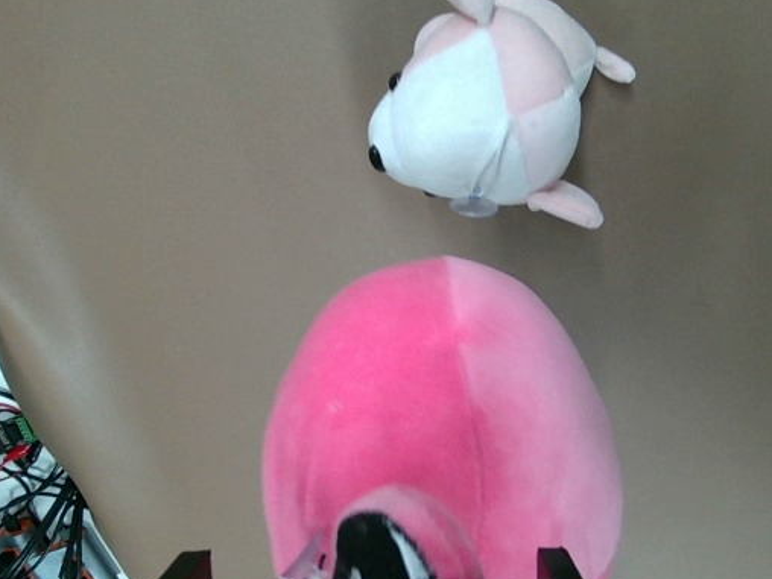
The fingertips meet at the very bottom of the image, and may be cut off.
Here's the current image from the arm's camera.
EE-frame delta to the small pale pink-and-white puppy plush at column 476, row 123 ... 4.3 centimetres to the right / 15.4 centimetres up / 14.2 centimetres forward.
